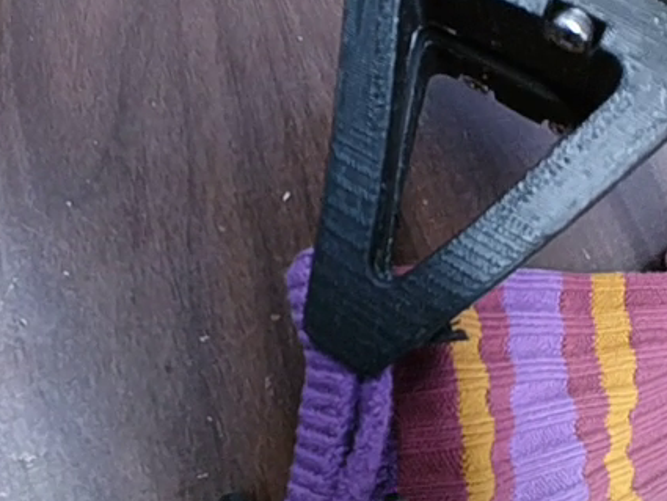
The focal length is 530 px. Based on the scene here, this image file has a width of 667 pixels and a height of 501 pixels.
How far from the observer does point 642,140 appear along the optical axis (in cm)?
6.4

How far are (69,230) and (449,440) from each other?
9.5 cm

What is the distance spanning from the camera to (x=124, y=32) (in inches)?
5.05

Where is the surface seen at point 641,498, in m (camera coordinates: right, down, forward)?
(0.088, 0.071, 0.124)

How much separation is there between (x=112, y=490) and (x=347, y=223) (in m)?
0.068

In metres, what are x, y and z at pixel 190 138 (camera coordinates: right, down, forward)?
(-0.034, -0.027, 0.123)

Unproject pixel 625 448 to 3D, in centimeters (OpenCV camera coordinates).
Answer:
(8.2, 5.5, 12.6)

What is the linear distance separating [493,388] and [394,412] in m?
0.027

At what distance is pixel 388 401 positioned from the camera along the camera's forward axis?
101 mm

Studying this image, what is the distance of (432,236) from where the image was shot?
136mm

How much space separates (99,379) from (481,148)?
121mm

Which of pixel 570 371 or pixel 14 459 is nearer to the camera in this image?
pixel 14 459

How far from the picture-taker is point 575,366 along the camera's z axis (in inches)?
5.12

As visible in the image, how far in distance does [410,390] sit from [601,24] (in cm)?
8.2

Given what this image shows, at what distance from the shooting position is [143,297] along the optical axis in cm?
10.6

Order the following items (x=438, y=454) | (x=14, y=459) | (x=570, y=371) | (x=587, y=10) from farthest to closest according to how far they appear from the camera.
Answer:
(x=570, y=371) > (x=438, y=454) > (x=14, y=459) > (x=587, y=10)

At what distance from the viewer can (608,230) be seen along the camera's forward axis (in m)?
0.161

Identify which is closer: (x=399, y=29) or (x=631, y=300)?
(x=399, y=29)

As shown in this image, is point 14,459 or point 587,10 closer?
point 587,10

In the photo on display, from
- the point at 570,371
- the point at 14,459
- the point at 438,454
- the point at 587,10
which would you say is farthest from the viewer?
the point at 570,371

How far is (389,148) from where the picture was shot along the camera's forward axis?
3.19 inches

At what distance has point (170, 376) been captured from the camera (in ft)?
0.336

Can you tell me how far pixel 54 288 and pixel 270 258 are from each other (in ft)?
0.158
